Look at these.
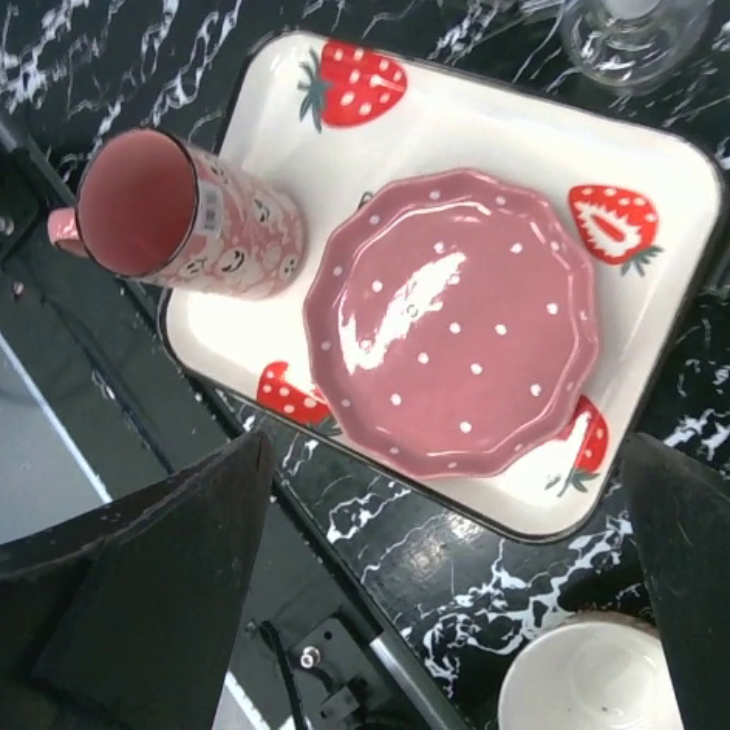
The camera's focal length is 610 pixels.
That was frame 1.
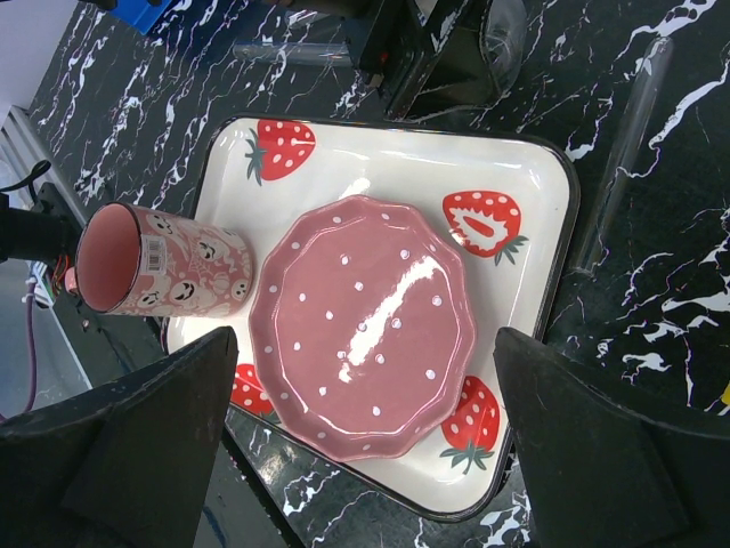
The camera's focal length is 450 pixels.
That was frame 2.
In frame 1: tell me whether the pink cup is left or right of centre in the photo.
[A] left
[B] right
[A]
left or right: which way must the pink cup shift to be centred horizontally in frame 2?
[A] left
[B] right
[B]
